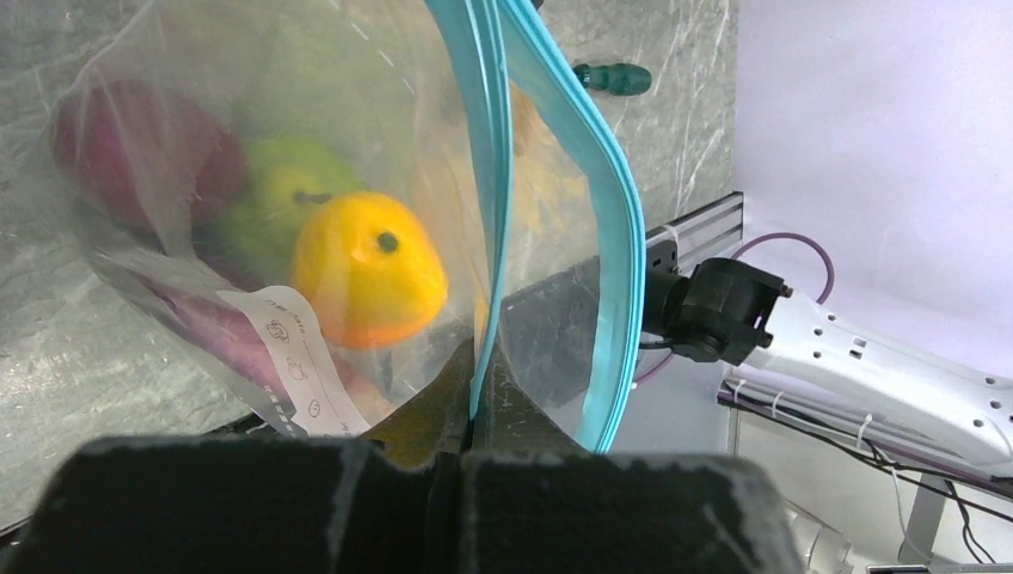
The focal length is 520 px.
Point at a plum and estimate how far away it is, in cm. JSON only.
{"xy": [153, 158], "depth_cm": 24.4}
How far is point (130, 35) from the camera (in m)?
0.230
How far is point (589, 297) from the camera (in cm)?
48.7
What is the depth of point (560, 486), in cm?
3.2
